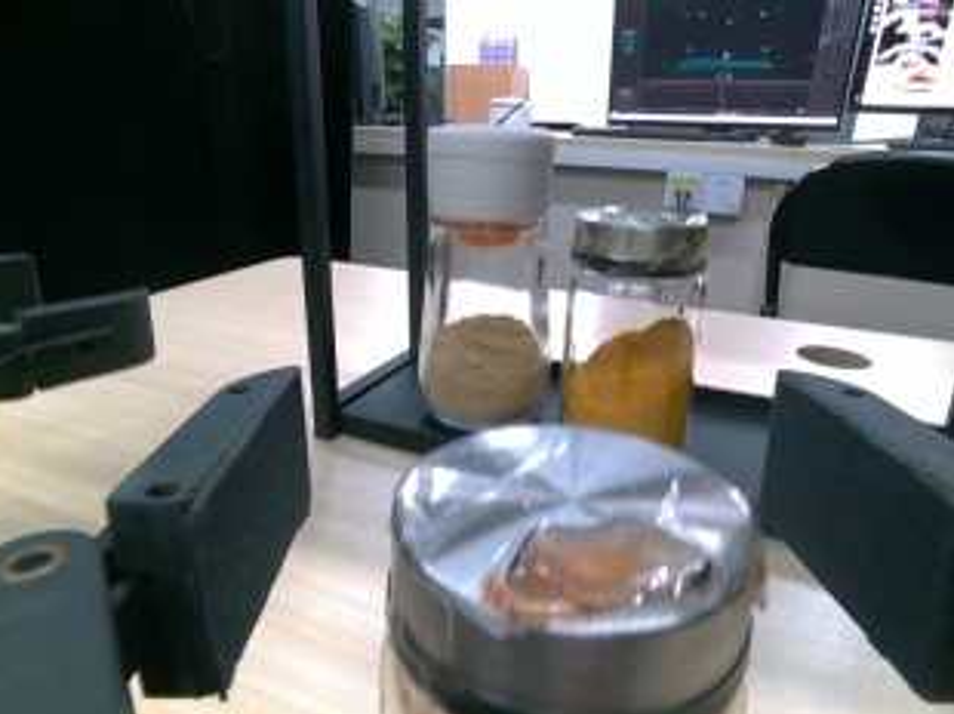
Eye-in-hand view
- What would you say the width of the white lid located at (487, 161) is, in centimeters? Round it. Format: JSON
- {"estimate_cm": 4}
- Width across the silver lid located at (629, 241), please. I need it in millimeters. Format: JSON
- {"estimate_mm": 23}
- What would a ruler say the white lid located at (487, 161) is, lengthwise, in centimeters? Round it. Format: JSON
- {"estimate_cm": 5}
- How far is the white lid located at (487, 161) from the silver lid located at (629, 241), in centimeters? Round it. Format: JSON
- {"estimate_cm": 7}
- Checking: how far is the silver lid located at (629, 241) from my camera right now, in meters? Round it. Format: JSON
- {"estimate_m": 0.26}
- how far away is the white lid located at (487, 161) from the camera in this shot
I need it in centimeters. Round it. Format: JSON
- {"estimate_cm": 27}
